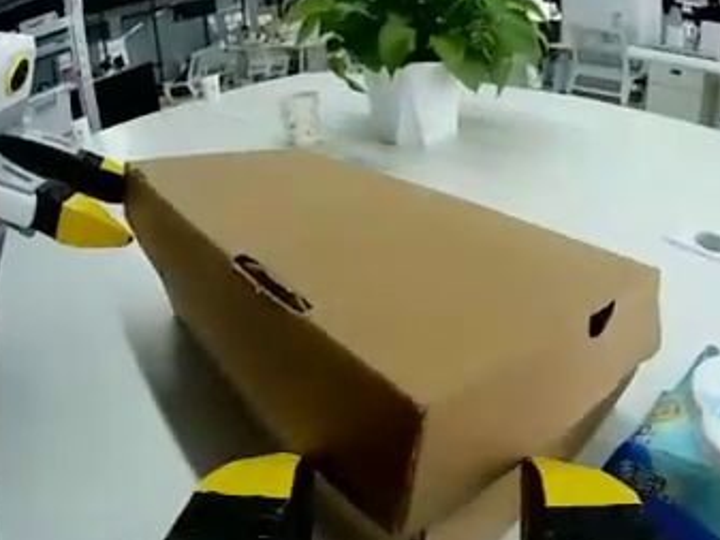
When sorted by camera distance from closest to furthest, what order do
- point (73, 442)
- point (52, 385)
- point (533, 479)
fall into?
point (533, 479), point (73, 442), point (52, 385)

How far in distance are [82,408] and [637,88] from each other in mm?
3403

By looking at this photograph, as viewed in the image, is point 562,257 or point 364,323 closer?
point 364,323

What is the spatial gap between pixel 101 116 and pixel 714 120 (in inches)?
155.92

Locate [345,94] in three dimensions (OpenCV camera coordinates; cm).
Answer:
(-4.8, -46.3, 113.5)

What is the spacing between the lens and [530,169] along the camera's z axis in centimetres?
53.6

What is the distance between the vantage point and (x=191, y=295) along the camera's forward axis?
0.168m

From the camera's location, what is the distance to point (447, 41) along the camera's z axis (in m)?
0.520

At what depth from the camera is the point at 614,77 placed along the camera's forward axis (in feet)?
8.482

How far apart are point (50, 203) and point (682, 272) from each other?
46.3cm

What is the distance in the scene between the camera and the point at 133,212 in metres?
0.268

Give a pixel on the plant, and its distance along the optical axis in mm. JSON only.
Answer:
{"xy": [417, 22], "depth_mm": 529}

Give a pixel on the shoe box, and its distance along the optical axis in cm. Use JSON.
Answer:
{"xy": [396, 310], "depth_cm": 10.5}

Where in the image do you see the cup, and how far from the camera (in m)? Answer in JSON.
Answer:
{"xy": [300, 114], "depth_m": 0.704}

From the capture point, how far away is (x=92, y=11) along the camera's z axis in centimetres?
484.0

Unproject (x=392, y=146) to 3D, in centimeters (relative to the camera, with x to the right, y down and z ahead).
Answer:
(4.7, -18.9, 67.0)

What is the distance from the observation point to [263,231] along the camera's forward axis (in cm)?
14.7

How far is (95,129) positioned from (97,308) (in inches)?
70.53

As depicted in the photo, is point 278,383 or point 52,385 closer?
point 278,383

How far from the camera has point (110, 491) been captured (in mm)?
203
